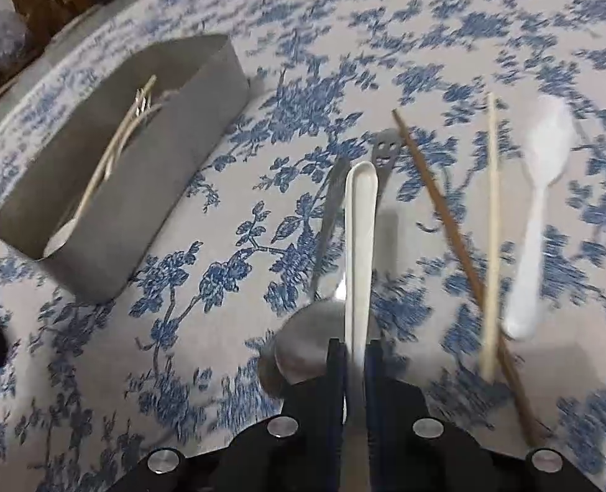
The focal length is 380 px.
**Question:** Need depth of the spot at pixel (431,250) from the camera.
**Answer:** 17.8 cm

**Question:** Report the point-to-point distance between the spot at pixel (325,33) and the spot at pixel (431,250).
**Answer:** 25.9 cm

**Question:** Could you tell me how far apart the spot at pixel (483,9) and the spot at pixel (259,244) really are?
**Answer:** 33.6 cm

**Question:** Does the spot at pixel (259,244) lie beyond 10 cm of the camera?
**Answer:** Yes

**Question:** What's the straight distance from the spot at pixel (281,298) over to the spot at pixel (113,261)?
**Answer:** 10.2 cm

**Question:** Tell me the distance between the camera and the spot at pixel (281,298).
**Answer:** 18.4 cm

